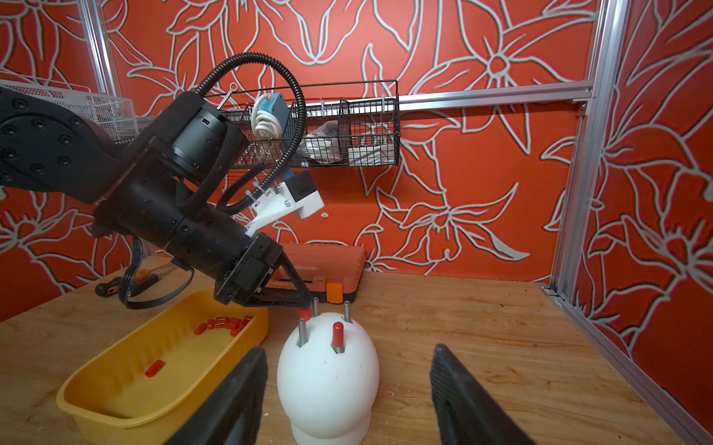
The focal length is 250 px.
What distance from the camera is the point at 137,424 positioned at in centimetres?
24.7

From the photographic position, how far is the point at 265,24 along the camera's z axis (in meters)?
0.630

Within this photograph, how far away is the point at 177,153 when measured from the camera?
228 millimetres

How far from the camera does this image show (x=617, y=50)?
49.1 centimetres

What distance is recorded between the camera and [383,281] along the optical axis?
0.613 m

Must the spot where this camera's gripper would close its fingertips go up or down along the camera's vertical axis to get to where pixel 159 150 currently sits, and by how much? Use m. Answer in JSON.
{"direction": "up", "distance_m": 0.107}

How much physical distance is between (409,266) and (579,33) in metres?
0.617

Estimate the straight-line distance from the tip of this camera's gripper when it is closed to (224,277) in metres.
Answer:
0.208

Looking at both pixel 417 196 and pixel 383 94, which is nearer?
pixel 383 94

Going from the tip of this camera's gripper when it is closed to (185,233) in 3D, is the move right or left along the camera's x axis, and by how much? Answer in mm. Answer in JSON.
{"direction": "left", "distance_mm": 161}

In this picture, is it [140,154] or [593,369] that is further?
[593,369]

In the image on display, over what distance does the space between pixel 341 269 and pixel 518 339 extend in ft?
1.133

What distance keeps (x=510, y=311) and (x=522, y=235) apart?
9.56 inches

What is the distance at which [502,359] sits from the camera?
0.382 m

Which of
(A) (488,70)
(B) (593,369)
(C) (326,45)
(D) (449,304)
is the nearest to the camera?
(B) (593,369)

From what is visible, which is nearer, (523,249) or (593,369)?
(593,369)

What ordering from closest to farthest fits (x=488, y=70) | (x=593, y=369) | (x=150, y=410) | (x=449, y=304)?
1. (x=150, y=410)
2. (x=593, y=369)
3. (x=449, y=304)
4. (x=488, y=70)

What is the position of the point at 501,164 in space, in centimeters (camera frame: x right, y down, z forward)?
(37.9, -12.2, 62.0)

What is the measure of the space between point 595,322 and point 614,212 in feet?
0.752

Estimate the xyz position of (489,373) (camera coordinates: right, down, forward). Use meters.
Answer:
(0.203, 0.212, 0.360)

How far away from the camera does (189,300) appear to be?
46.3 centimetres

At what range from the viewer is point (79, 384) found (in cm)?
30.3

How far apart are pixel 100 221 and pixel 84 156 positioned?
2.31 inches

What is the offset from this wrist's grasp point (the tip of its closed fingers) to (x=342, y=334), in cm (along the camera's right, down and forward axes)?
(-0.7, 6.8, 17.3)

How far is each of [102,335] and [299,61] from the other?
69.0 cm

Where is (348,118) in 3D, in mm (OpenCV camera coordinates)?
(-2, -224, 604)

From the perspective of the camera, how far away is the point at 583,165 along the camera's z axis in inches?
21.91
